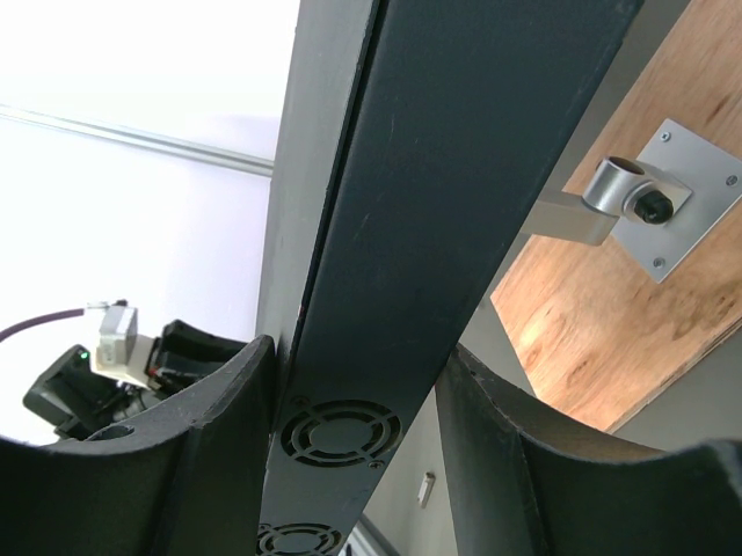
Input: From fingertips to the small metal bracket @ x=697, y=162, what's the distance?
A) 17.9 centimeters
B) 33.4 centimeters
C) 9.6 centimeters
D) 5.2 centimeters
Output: B) 33.4 centimeters
